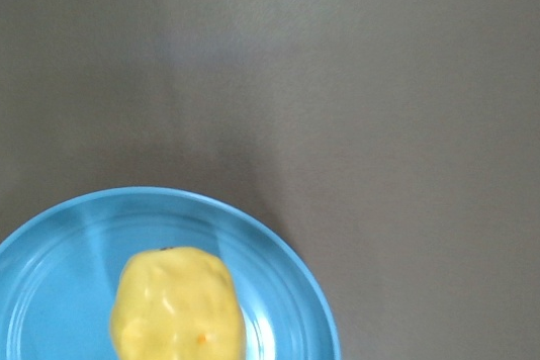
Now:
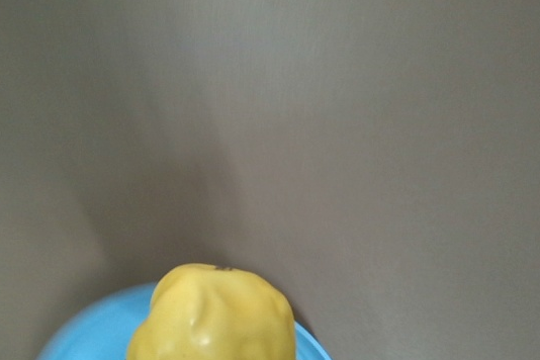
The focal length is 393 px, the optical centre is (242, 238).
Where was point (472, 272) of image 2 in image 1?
[486, 250]
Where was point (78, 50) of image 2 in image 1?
out of view
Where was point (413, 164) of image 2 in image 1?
[453, 118]
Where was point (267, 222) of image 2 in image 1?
[286, 148]
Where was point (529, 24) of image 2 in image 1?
out of view
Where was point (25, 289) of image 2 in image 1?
out of view
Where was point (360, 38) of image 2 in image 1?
out of view
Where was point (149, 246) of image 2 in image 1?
[147, 145]
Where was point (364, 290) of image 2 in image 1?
[373, 246]
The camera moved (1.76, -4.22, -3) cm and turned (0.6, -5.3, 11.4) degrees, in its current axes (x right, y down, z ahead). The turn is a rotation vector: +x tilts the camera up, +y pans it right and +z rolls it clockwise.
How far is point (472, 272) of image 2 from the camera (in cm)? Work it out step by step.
In image 1: (486, 250)
Lens distortion: small
Corrected for the turn = (486, 250) rotated by (-0.6, 5.3, -11.4) degrees = (537, 200)
Shift in y = 200 - 272 = -72 px
Pixels from centre = 200 - 238 = -38 px
Depth = (focal length * move down - pixels from centre * move ahead) / shift = (393 * (-4.22) - (-38) * (-3)) / (-72) = (-1658.46 - 114) / (-72) = -1772.46 / (-72) = 24.6 cm
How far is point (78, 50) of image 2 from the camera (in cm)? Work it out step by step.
In image 1: out of view, so can't triangulate
Depth by eye ~ 22.2 cm
